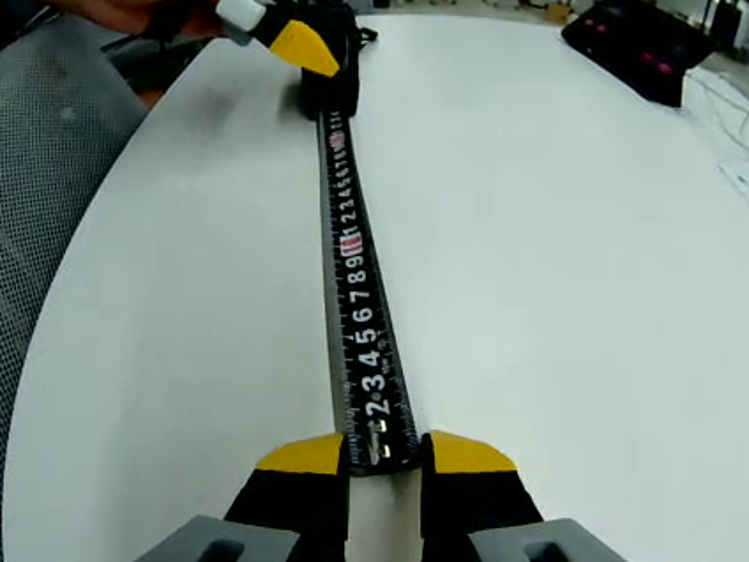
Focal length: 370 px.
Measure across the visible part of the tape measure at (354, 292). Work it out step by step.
Real size ≈ 2.5 cm
Opposite edges: (327, 298), (383, 287)
Size in pixels = √((383 - 327)² + (298 - 287)²) = 57 px
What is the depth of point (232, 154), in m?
0.253
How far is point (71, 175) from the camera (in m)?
0.236
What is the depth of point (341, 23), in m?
0.255
